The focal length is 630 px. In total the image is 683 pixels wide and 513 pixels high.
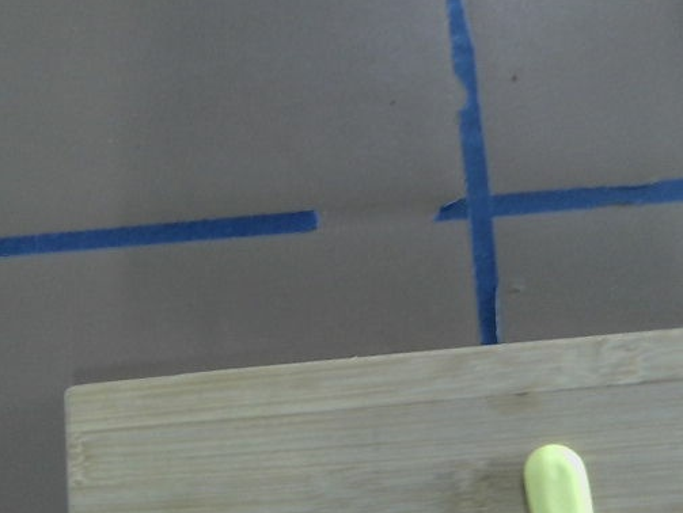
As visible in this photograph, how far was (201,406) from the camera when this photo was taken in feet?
0.879

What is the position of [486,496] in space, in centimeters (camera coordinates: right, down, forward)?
(5.6, 9.3, 25.0)

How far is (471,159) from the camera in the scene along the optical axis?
0.919 ft

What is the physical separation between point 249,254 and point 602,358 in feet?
0.510

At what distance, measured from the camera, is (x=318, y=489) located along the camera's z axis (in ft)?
0.847

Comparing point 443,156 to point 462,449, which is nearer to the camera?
point 462,449

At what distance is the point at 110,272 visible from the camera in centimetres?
29.7

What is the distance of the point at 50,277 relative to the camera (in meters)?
0.300

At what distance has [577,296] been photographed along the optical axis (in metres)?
0.269

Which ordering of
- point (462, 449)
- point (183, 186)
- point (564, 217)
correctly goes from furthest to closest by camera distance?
1. point (183, 186)
2. point (564, 217)
3. point (462, 449)

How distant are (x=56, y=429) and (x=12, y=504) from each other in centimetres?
4.0

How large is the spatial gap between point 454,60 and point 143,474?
22.8 cm

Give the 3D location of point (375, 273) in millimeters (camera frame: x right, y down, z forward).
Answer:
(15, 7, 281)

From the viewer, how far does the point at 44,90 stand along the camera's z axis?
12.21 inches

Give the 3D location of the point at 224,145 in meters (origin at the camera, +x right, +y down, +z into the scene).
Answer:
(-0.056, -0.053, 0.296)

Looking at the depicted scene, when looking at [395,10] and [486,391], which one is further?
[395,10]

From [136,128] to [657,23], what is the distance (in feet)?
0.802

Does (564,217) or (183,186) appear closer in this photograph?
(564,217)

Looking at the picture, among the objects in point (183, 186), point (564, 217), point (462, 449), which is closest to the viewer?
point (462, 449)

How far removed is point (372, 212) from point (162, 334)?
0.112 meters

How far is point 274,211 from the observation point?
11.40 inches

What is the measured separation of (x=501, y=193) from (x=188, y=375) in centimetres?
15.8

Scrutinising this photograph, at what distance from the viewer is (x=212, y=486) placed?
0.865ft
